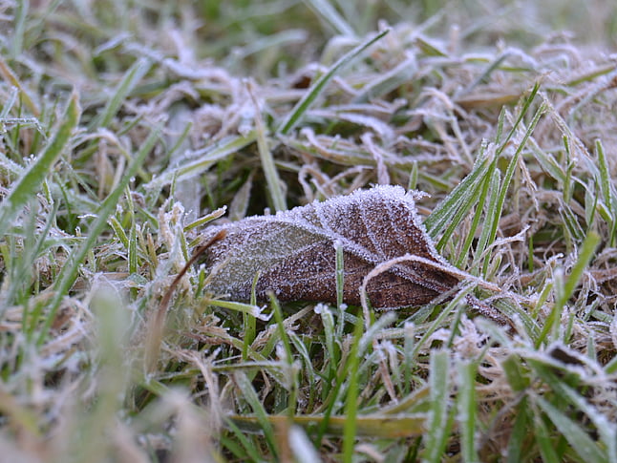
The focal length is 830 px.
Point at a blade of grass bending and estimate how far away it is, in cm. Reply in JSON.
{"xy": [93, 235], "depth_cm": 15.8}
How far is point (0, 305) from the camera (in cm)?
15.3
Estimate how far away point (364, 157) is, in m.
0.22
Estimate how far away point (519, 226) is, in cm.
20.4
